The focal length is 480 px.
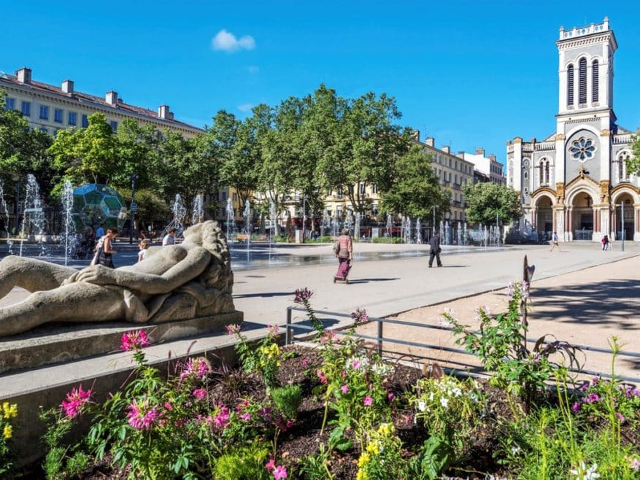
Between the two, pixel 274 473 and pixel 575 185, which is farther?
pixel 575 185

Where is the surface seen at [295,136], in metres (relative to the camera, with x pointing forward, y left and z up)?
(52.62, 2.61, 11.32)

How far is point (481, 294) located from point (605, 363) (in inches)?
244

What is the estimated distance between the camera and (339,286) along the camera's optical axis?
1290 cm

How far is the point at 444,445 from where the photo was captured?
273 centimetres

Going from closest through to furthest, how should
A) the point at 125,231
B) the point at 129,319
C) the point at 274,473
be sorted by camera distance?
1. the point at 274,473
2. the point at 129,319
3. the point at 125,231

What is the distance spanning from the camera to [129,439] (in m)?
2.70

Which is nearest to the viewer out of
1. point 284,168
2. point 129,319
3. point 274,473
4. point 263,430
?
point 274,473

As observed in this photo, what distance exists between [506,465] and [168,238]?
11.3m

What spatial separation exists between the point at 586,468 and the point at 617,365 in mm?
3741

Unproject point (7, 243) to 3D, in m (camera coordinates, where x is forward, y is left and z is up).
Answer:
(32.62, 20.67, -0.22)

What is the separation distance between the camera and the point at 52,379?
11.9ft

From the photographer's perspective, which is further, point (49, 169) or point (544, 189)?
point (544, 189)

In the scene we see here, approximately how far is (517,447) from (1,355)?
3.77m

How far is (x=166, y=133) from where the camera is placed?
6378 centimetres

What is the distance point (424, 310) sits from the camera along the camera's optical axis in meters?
9.07

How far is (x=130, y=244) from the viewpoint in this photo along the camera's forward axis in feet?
121

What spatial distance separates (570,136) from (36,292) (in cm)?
7959

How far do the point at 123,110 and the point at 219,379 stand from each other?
262ft

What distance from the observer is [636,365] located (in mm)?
5284

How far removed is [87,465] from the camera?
3.18 metres

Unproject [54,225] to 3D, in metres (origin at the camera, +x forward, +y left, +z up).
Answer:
(48.68, 26.34, 1.42)

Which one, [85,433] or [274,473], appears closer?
[274,473]
